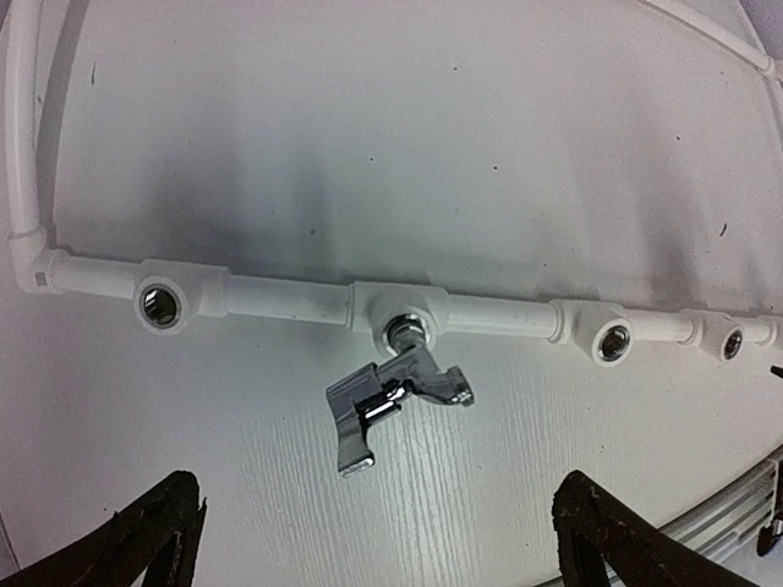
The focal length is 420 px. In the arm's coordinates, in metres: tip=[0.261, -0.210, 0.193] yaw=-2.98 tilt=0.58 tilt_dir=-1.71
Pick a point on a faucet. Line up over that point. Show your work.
Faucet: pixel (373, 391)
Spot straight below the gripper: (342, 416)
Error right in the picture ~ 0.015 m
Error up in the picture ~ 0.012 m
Picture right, in the arm's axes = (cos(yaw), sin(yaw)) = (cos(-2.98), sin(-2.98)) = (-0.987, -0.161)
Picture up, in the arm's axes = (-sin(yaw), cos(yaw)) = (0.161, -0.987)
Move = error right * picture right + error up * picture up = 0.015 * (-0.987, -0.161) + 0.012 * (0.161, -0.987) = (-0.013, -0.014) m
Target = tip + move = (0.261, -0.210) + (-0.013, -0.014) = (0.248, -0.224) m
Length of the move = sqrt((-0.013)**2 + (-0.014)**2) = 0.019 m
Lined up before moving (within 0.02 m)? 0.019 < 0.02, so yes
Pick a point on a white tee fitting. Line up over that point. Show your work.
White tee fitting: pixel (596, 327)
Spot straight below the gripper: (342, 416)
Error right in the picture ~ 0.177 m
Error up in the picture ~ 0.041 m
Picture right, in the arm's axes = (cos(yaw), sin(yaw)) = (cos(-2.98), sin(-2.98)) = (-0.987, -0.161)
Picture up, in the arm's axes = (-sin(yaw), cos(yaw)) = (0.161, -0.987)
Move = error right * picture right + error up * picture up = 0.177 * (-0.987, -0.161) + 0.041 * (0.161, -0.987) = (-0.168, -0.069) m
Target = tip + move = (0.261, -0.210) + (-0.168, -0.069) = (0.093, -0.279) m
Length of the move = sqrt((-0.168)**2 + (-0.069)**2) = 0.182 m
Lined up before moving (within 0.02 m)? 0.182 >= 0.02, so no
